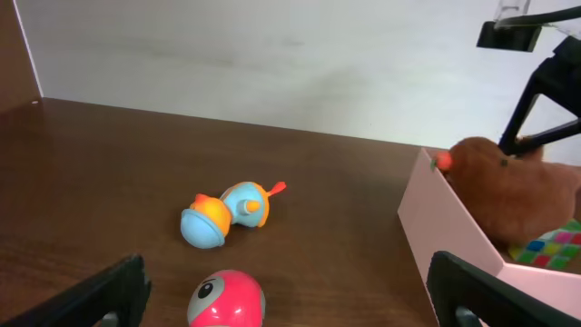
1. Would a rule saying the gripper must be to the right of the brown plush, in the camera's view, be satisfied? Return JSON.
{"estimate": "no"}
2. If the blue-and-orange toy drifted to the left in the image and the colour cube at <549, 252> didn't move, would the two get closer horizontally? Return JSON.
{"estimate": "no"}
3. Panning which way, right or left, would be a mistake if you want the brown plush centred in the shot? Return JSON.
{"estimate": "left"}
4. Putting the colour cube at <549, 252> and the blue-and-orange toy in a lunchbox without changing their sideways order in the image, on which side does the colour cube at <549, 252> end up: right or left? Return JSON.
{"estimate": "right"}
5. Ranking the objects by how close they appear to the image's bottom edge, closest first, does the brown plush rank above the colour cube at <549, 252>? Return JSON.
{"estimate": "no"}
6. If y coordinates were measured upward from the bottom edge of the photo, which of the brown plush or the colour cube at <549, 252> would have the larger y? Return JSON.
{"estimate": "the brown plush"}
